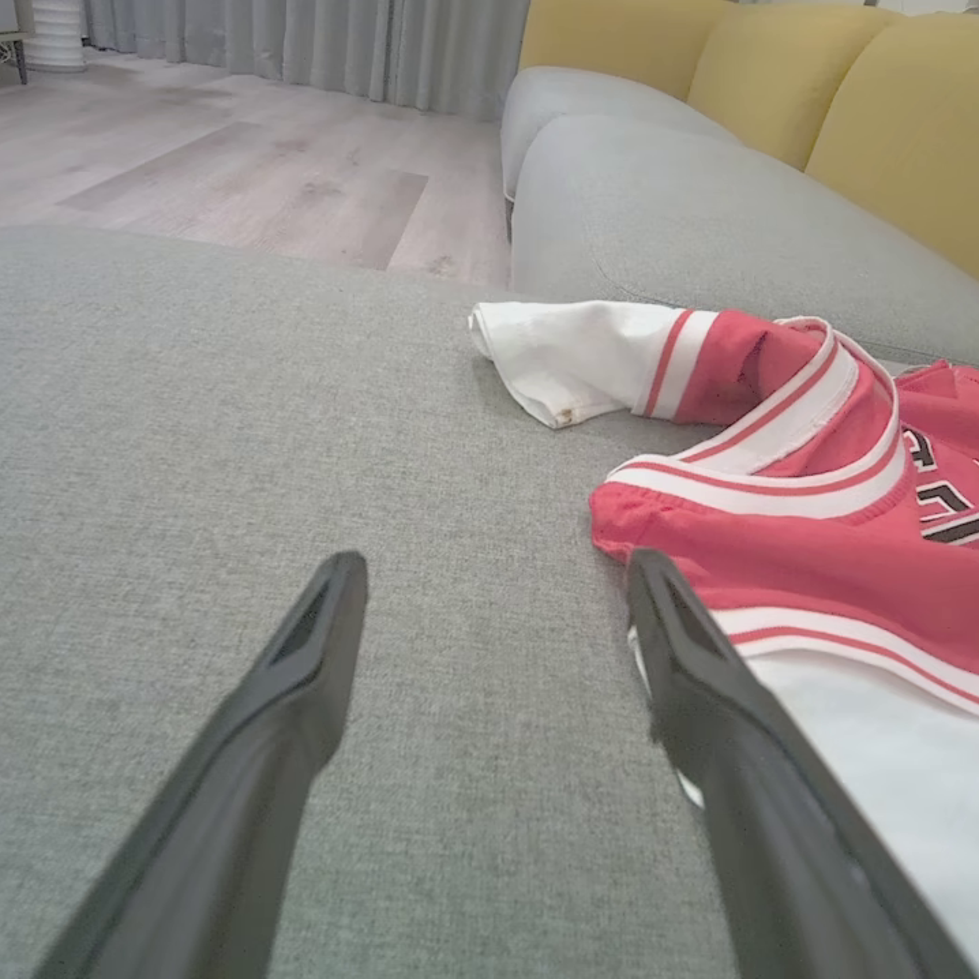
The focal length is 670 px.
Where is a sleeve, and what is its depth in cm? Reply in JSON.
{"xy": [599, 356], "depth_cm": 26.3}
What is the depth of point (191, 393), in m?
0.249
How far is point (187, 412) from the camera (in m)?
0.239
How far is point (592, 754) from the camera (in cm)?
16.4
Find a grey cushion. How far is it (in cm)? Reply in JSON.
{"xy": [672, 220], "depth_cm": 70.7}
